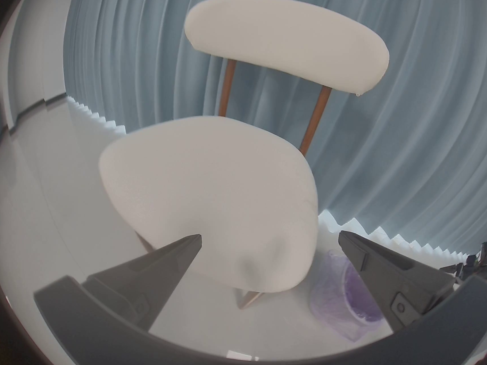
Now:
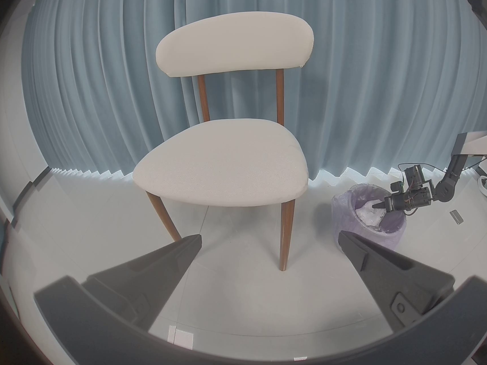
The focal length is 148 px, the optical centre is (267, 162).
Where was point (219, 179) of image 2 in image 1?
[189, 218]
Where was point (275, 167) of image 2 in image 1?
[275, 229]
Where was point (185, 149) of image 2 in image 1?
[171, 146]
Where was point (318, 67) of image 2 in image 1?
[370, 102]
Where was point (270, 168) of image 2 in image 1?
[267, 229]
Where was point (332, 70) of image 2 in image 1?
[384, 112]
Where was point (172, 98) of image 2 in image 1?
[196, 75]
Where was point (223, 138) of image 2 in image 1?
[225, 150]
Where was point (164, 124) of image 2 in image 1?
[179, 100]
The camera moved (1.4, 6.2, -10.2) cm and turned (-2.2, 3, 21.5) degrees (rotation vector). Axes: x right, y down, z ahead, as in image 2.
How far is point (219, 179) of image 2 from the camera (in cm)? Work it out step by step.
Same point in image 1: (189, 218)
Lens distortion: too large to triangulate
Depth by eye: about 26.2 cm
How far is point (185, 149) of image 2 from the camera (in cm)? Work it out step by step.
Same point in image 1: (171, 146)
Lens distortion: too large to triangulate
Depth by eye: about 33.7 cm
